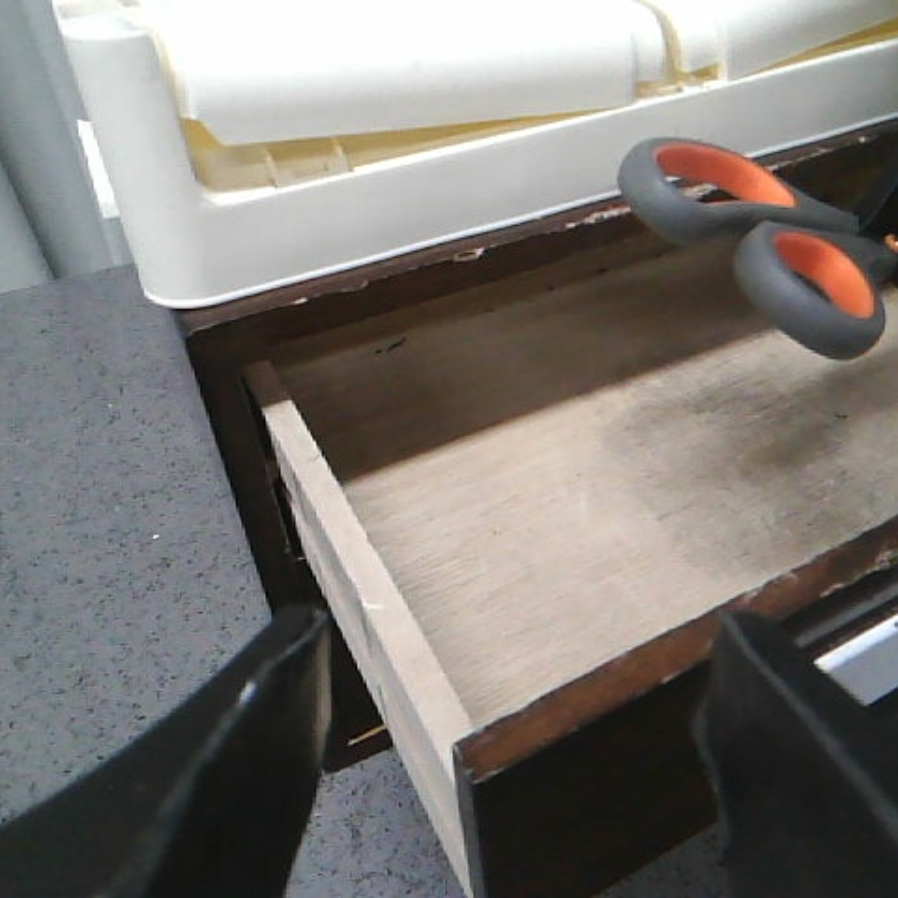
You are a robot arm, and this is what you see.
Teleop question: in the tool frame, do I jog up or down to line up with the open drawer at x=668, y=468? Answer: To aim directly at the open drawer at x=668, y=468, the end effector must shift, in its own frame, down.
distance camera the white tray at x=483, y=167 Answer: Around 26.9 cm.
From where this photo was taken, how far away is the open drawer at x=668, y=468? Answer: Around 33.3 cm.
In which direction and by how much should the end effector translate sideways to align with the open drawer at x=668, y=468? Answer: Looks like 5.7 cm to the right.
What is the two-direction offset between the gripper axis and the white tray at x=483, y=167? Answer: Shift 0.8 cm to the left and 4.4 cm up.
